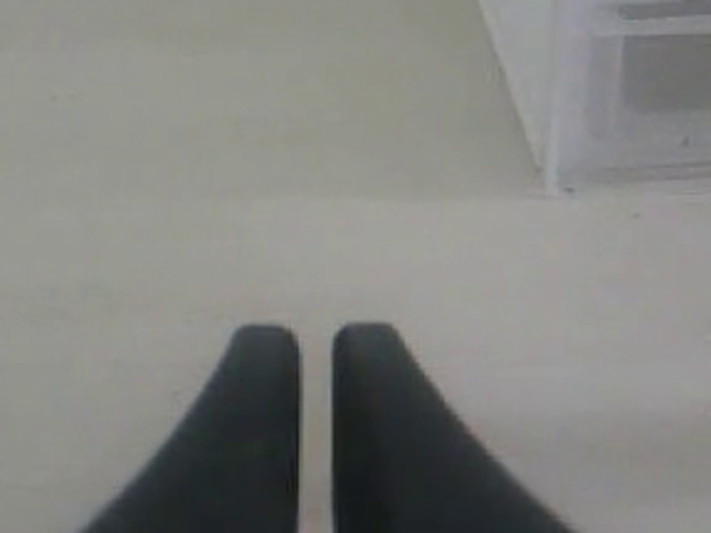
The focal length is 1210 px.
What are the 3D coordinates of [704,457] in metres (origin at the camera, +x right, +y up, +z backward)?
(0.103, -0.055, -0.371)

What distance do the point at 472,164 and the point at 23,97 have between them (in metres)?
0.211

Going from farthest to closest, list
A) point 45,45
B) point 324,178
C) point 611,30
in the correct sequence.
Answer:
point 45,45 > point 324,178 > point 611,30

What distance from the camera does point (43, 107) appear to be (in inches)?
21.47

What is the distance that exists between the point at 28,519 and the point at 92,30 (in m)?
0.316

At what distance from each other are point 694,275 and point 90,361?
21.3cm

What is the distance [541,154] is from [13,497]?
0.242 meters

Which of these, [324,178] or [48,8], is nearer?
[324,178]

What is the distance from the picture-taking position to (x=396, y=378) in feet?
0.342

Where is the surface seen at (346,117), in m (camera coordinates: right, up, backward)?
(-0.004, 0.066, -0.532)

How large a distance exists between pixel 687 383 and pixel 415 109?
192 mm

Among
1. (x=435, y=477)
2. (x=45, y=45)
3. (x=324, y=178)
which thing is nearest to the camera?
(x=435, y=477)

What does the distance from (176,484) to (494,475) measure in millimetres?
22

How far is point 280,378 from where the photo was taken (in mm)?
105

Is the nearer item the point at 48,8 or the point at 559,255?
the point at 559,255

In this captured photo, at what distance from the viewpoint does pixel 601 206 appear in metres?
0.475

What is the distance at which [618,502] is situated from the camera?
0.359 metres

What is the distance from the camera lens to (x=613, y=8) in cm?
43.7

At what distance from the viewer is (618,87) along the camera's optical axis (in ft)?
1.505

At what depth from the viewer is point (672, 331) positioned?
0.416 meters

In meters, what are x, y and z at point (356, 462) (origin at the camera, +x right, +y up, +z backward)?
(0.000, -0.015, -0.093)

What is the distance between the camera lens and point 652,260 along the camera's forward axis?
1.465 feet

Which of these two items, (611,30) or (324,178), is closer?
(611,30)
